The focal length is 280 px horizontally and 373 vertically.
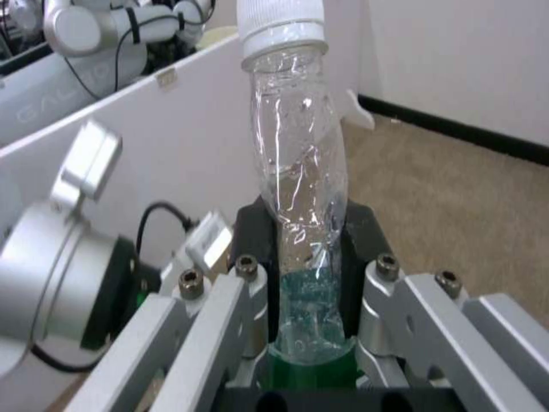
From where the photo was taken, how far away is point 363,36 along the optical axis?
1187mm

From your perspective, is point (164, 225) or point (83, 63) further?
point (83, 63)

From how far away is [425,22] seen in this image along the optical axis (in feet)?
3.312

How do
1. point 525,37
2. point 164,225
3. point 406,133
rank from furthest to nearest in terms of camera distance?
point 406,133 > point 525,37 > point 164,225

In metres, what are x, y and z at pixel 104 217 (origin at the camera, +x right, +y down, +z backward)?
(-0.368, 0.019, -0.597)

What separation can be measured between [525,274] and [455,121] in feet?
1.745

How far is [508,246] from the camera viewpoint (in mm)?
745

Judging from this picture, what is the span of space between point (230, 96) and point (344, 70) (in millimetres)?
607

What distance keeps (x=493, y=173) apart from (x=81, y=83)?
1.366m

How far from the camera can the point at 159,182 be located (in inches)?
26.42

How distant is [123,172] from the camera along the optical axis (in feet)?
1.973

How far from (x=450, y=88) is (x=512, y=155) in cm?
27.4

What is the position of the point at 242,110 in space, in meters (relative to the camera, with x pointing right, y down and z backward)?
(-0.093, -0.206, -0.805)

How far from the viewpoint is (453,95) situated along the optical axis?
1.032m

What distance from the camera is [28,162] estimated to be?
1.575 feet

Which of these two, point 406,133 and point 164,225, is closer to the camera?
point 164,225

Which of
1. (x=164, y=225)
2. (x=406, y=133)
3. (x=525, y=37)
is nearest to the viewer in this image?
(x=164, y=225)

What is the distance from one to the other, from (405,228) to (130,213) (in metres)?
0.749

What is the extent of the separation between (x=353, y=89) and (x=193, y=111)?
81.7 cm

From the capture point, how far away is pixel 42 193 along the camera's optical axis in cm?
50.4

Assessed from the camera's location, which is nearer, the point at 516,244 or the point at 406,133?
the point at 516,244

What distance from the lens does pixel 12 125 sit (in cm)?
79.6

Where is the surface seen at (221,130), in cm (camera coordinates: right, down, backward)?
(-14.9, -15.6, -76.9)
